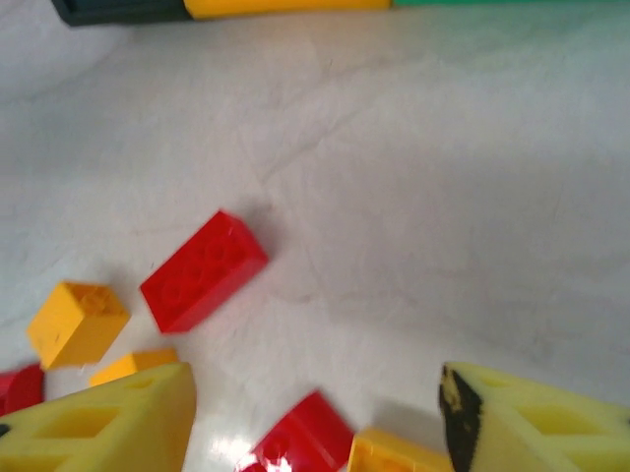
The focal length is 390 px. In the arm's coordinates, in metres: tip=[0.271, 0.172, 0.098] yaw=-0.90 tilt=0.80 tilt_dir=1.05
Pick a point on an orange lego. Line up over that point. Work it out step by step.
Orange lego: pixel (394, 455)
Spot straight below the gripper: (387, 364)
Offset right in the image ≈ 0.004 m
Offset up in the image ≈ -0.032 m
Image right, in the arm's axes = (cos(yaw), sin(yaw)) = (cos(-0.90), sin(-0.90)) = (0.622, -0.783)
Image up, in the arm's axes = (-sin(yaw), cos(yaw)) = (0.783, 0.622)
Move = offset right * image right + offset up * image up = 0.004 * (0.622, -0.783) + (-0.032) * (0.783, 0.622) = (-0.023, -0.023) m
New position = tip + move = (0.271, 0.172) + (-0.023, -0.023) = (0.248, 0.149) m
Distance to move = sqrt((-0.023)^2 + (-0.023)^2) = 0.033 m
Lined up already (within 0.02 m)? 0.033 >= 0.02, so no
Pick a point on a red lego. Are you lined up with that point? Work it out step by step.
Red lego: pixel (305, 438)
Spot straight below the gripper: (387, 364)
Offset right in the image ≈ -0.034 m
Offset up in the image ≈ -0.030 m
Image right, in the arm's axes = (cos(yaw), sin(yaw)) = (cos(-0.90), sin(-0.90)) = (0.622, -0.783)
Image up, in the arm's axes = (-sin(yaw), cos(yaw)) = (0.783, 0.622)
Move = offset right * image right + offset up * image up = -0.034 * (0.622, -0.783) + (-0.030) * (0.783, 0.622) = (-0.045, 0.008) m
New position = tip + move = (0.271, 0.172) + (-0.045, 0.008) = (0.226, 0.180) m
Distance to move = sqrt((-0.045)^2 + 0.008^2) = 0.046 m
Lined up (within 0.02 m)? 0.046 >= 0.02, so no
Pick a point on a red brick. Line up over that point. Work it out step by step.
Red brick: pixel (204, 271)
Spot straight below the gripper: (387, 364)
Offset right in the image ≈ -0.085 m
Offset up in the image ≈ 0.044 m
Image right, in the arm's axes = (cos(yaw), sin(yaw)) = (cos(-0.90), sin(-0.90)) = (0.622, -0.783)
Image up, in the arm's axes = (-sin(yaw), cos(yaw)) = (0.783, 0.622)
Move = offset right * image right + offset up * image up = -0.085 * (0.622, -0.783) + 0.044 * (0.783, 0.622) = (-0.018, 0.094) m
New position = tip + move = (0.271, 0.172) + (-0.018, 0.094) = (0.253, 0.266) m
Distance to move = sqrt((-0.018)^2 + 0.094^2) = 0.096 m
Lined up already (within 0.02 m)? 0.096 >= 0.02, so no
